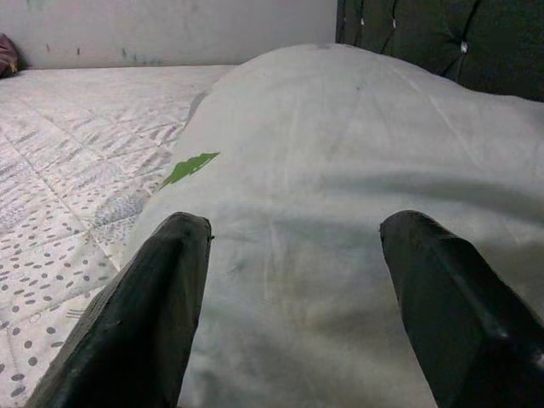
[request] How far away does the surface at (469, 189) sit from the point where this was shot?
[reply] 0.17 meters
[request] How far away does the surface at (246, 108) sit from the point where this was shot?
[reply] 0.28 meters
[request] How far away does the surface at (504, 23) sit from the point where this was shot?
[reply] 0.33 meters
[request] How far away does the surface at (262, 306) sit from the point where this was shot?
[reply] 0.18 meters
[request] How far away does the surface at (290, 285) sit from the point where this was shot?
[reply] 0.18 meters
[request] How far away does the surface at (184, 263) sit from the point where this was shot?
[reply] 0.08 meters
